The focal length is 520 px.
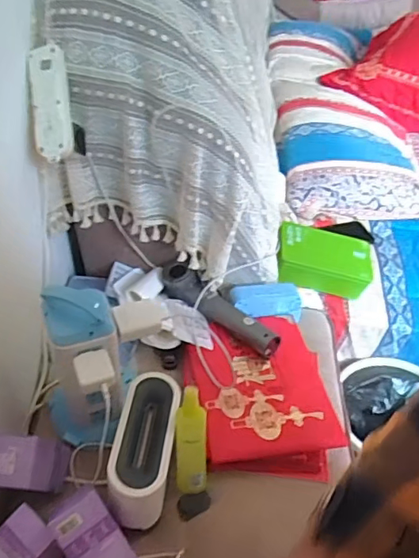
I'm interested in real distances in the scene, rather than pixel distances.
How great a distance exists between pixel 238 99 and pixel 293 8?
5.511 ft

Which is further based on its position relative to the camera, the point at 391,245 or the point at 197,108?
the point at 391,245

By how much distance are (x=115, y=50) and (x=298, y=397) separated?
65.2cm

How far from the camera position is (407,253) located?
131.9 centimetres

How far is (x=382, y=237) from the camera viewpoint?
133.9 centimetres

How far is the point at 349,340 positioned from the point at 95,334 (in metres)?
0.726

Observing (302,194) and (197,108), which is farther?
(302,194)

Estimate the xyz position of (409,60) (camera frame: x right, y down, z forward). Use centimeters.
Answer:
(61.8, -68.0, 171.4)

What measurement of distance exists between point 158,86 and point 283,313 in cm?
49.8

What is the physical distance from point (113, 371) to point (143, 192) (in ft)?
1.291

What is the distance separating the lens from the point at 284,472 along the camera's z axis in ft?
2.801

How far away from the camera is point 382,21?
2.445 m

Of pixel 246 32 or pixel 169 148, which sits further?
pixel 246 32

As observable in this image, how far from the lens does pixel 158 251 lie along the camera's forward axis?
3.524ft

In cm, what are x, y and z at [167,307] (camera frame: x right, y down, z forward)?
(-8.7, 5.8, 104.6)

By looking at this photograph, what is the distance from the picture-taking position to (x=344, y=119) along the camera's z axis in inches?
60.73

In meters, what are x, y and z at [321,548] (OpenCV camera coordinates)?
(0.071, 0.172, 0.333)

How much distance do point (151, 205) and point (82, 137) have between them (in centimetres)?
18.1

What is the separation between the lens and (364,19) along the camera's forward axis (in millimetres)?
2439

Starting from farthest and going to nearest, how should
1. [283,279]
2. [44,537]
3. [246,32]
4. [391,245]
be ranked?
1. [391,245]
2. [283,279]
3. [246,32]
4. [44,537]

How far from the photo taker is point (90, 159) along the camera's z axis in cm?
92.1

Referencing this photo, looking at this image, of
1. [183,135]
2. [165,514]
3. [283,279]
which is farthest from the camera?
[283,279]

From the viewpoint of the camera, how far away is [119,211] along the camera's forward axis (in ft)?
3.310
